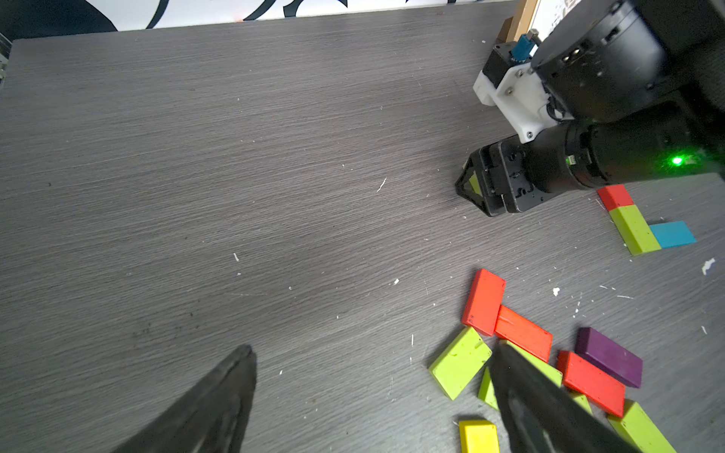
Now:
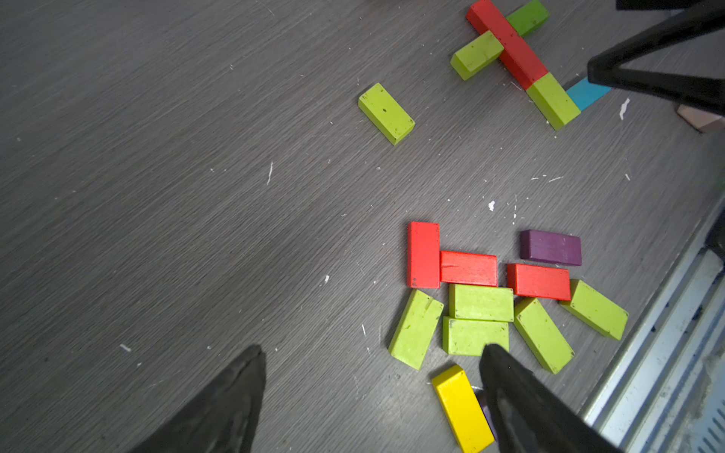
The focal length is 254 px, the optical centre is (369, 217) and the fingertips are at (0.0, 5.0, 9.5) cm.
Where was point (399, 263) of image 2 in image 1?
[460, 299]
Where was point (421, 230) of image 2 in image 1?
[489, 279]
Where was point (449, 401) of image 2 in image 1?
[473, 448]
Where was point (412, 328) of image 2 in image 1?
[458, 358]
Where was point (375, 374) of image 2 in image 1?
[410, 385]
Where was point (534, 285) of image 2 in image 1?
[585, 382]
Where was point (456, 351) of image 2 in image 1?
[492, 403]
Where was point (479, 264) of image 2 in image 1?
[535, 334]
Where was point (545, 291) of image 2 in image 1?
[595, 394]
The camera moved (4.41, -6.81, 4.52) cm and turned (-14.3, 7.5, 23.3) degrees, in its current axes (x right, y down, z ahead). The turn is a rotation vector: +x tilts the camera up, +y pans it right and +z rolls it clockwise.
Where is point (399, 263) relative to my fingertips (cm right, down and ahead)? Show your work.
Match in image 1: (460, 299)
Lens distortion: small
Corrected for the turn = (460, 299) rotated by (14.3, -7.5, -23.3) degrees = (433, 200)
Shift in y = 200 - 263 = -63 px
Pixels from centre = 200 - 217 = -17 px
Depth = (focal length × move down - pixels from centre × move ahead) / shift = (254 × (-6.81) - (-17) × 4.52) / (-63) = (-1729.74 - (-76.84)) / (-63) = -1652.9 / (-63) = 26.2 cm
Right of the camera ≈ 3.1 cm
Down from the camera ≈ 4.4 cm
From the fingertips = (right, down, depth) - fingertips = (3.1, 4.4, 26.2) - (0.0, 5.0, 9.5) = (3.1, -0.6, 16.7) cm
Would closing now pinch that exact spot? no
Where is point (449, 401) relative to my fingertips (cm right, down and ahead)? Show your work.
Match in image 1: (473, 448)
Lens distortion: small
Corrected for the turn = (473, 448) rotated by (14.3, -7.5, -23.3) degrees = (480, 305)
Shift in y = 305 - 401 = -96 px
Pixels from centre = 305 - 217 = 88 px
Depth = (focal length × move down - pixels from centre × move ahead) / shift = (254 × (-6.81) - 88 × 4.52) / (-96) = (-1729.74 - 397.76) / (-96) = -2127.5 / (-96) = 22.2 cm
Right of the camera ≈ 7.0 cm
Down from the camera ≈ 15.1 cm
From the fingertips = (right, down, depth) - fingertips = (7.0, 15.1, 22.2) - (0.0, 5.0, 9.5) = (7.0, 10.1, 12.7) cm
Would closing now pinch that exact spot? no
